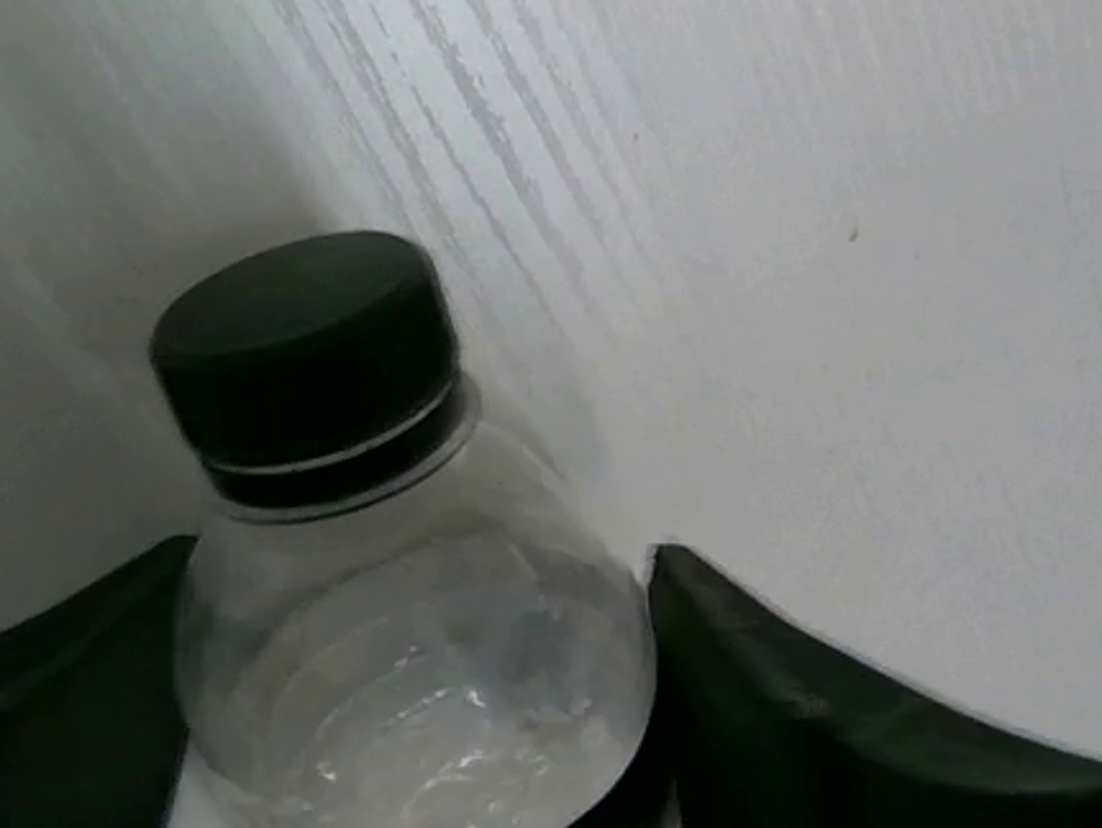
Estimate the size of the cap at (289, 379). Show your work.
Actual size ≈ 2.9 cm
Endpoints: (181, 423), (449, 315)
Apparent size = √((449 - 181)² + (423 - 315)²) = 289 px
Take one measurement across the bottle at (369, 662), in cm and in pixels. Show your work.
Actual size ≈ 5.4 cm
Endpoints: (180, 690), (646, 622)
Apparent size = √((646 - 180)² + (690 - 622)²) = 471 px
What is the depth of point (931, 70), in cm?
15.2
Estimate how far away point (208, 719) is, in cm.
11.1
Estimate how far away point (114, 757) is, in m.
0.109
